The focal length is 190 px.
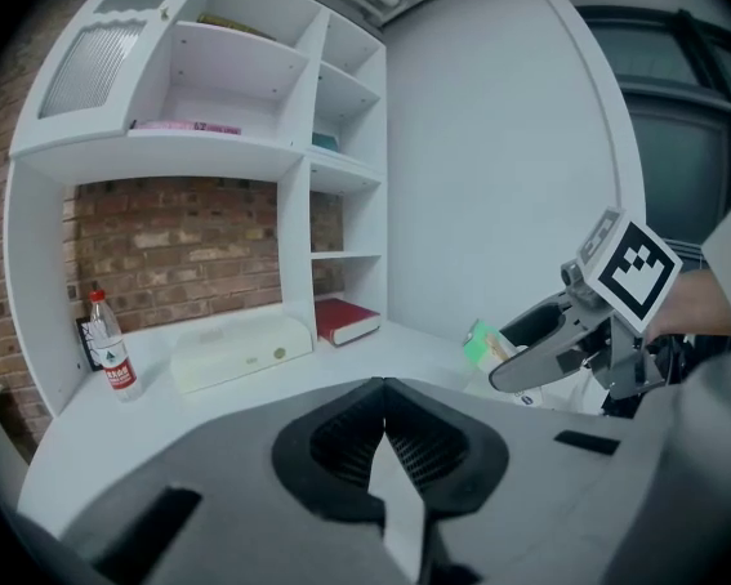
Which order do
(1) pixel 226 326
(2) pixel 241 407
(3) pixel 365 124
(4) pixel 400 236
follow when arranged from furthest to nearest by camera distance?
(4) pixel 400 236, (3) pixel 365 124, (1) pixel 226 326, (2) pixel 241 407

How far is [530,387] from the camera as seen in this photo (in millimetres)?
127

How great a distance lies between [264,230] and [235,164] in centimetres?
27.4

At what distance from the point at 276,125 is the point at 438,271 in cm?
86.8

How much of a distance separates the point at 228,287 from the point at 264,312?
0.162m

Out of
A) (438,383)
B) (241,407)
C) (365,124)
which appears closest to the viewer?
(241,407)

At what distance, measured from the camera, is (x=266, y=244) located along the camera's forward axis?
676mm

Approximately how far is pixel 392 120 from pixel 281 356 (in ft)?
4.055

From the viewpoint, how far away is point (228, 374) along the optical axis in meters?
0.368

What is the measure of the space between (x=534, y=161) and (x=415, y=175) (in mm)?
526

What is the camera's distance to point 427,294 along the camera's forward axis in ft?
2.998

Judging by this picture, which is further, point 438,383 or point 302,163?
point 302,163

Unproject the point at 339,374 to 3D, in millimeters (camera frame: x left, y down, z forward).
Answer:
(59, 183, 419)

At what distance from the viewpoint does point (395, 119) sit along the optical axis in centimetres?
84.2

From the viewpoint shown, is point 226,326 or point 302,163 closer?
point 302,163

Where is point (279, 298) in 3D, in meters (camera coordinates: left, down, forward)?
(0.343, 0.025, 0.747)

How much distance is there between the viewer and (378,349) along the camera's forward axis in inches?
20.38

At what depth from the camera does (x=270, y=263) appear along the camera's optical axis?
2.296ft

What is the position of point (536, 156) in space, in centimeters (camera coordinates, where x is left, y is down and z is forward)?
(-59.6, -47.9, 44.4)

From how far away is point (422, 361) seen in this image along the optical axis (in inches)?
17.87

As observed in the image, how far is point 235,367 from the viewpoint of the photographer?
14.80 inches

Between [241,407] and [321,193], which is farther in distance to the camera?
[321,193]

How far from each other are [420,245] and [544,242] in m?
0.526
